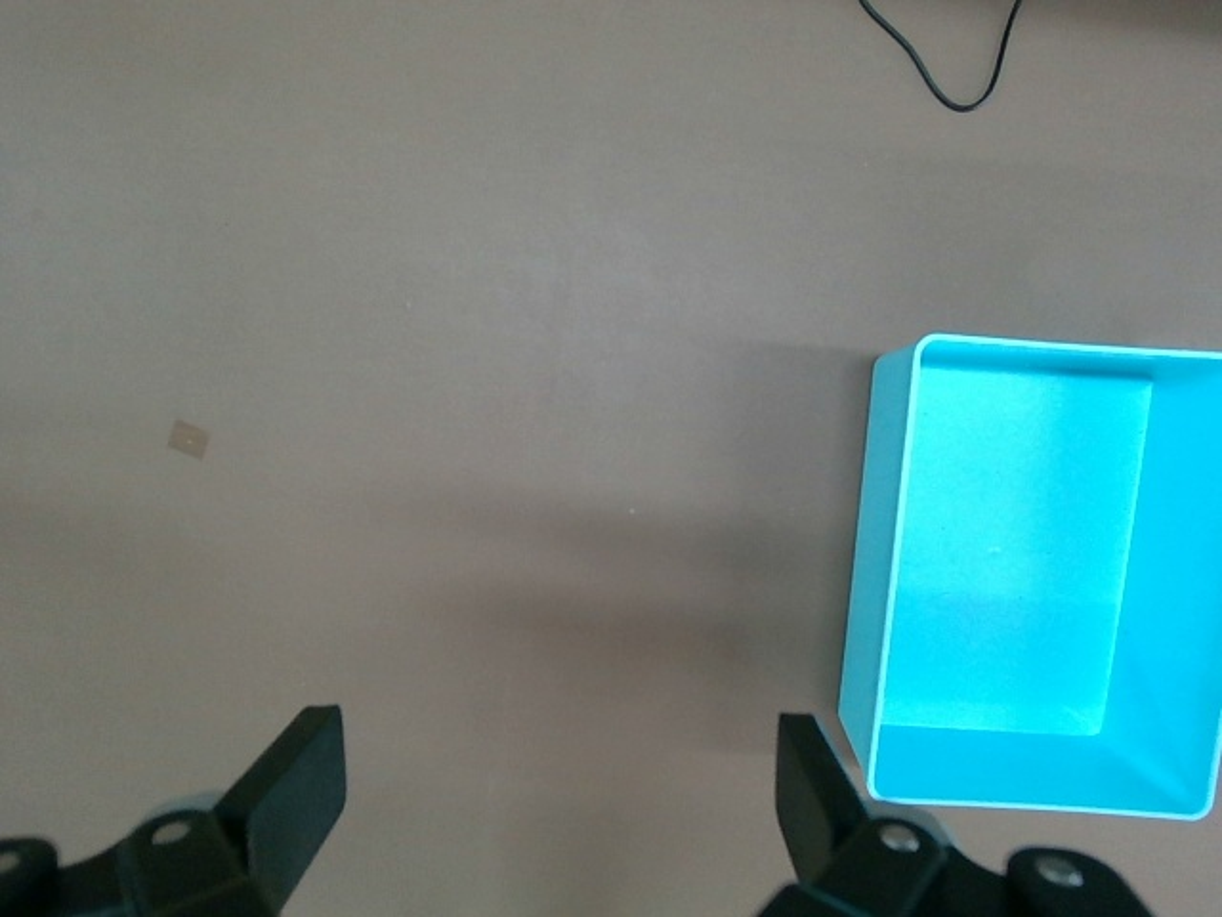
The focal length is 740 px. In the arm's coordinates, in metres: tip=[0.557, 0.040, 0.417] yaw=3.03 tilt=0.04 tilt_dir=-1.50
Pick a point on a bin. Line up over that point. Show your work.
Bin: at (860, 575)
Going straight down, the gripper lands at: (600, 496)
Offset right in the image ≈ 0.198 m
Offset up in the image ≈ -0.061 m
Image right, in the arm's axes = (cos(yaw), sin(yaw)) = (cos(3.03), sin(3.03)) = (-0.994, 0.111)
Image up, in the arm's axes = (-sin(yaw), cos(yaw)) = (-0.111, -0.994)
Move = offset right × image right + offset up × image up = 0.198 × (-0.994, 0.111) + (-0.061) × (-0.111, -0.994) = (-0.190, 0.083) m
New position = tip + move = (0.557, 0.040) + (-0.190, 0.083) = (0.367, 0.123) m
Distance to move = √((-0.190)² + 0.083²) = 0.207 m
Lined up before the move (within 0.02 m)? 0.207 ≥ 0.02, so no
